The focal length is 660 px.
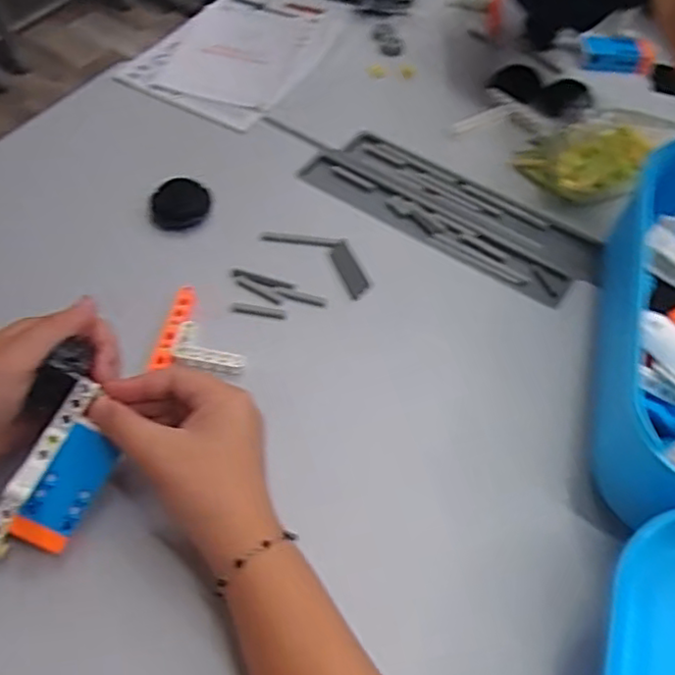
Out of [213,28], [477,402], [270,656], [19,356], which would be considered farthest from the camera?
[213,28]

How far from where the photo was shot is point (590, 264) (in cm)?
52.3

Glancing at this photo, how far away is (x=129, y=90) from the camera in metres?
0.617

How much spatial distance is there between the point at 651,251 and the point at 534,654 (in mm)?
283

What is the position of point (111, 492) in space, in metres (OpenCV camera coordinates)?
(-0.133, 0.091, 0.390)

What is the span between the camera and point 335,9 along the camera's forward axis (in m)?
0.676

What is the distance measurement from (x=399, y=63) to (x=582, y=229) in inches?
10.10

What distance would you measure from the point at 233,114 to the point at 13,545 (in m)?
0.404

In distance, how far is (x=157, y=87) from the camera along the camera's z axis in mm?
606

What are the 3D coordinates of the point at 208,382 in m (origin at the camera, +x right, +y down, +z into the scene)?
(-0.071, 0.025, 0.366)

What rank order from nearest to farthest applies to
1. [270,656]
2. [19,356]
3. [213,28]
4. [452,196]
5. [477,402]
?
1. [270,656]
2. [19,356]
3. [477,402]
4. [452,196]
5. [213,28]

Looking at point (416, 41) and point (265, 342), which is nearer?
point (265, 342)

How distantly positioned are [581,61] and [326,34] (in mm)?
258

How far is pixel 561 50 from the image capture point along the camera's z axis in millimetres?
681

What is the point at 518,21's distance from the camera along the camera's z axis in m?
0.656

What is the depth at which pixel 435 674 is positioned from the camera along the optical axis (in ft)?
1.300

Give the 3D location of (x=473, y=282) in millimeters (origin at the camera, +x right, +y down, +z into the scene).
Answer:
(103, -42, 503)

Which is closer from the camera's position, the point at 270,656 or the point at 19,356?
the point at 270,656

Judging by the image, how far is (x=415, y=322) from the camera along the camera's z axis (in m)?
0.484

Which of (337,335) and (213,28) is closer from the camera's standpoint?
(337,335)

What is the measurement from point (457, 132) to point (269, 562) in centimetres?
43.1

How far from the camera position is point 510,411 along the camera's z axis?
1.489ft

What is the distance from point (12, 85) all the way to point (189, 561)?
1.430 metres
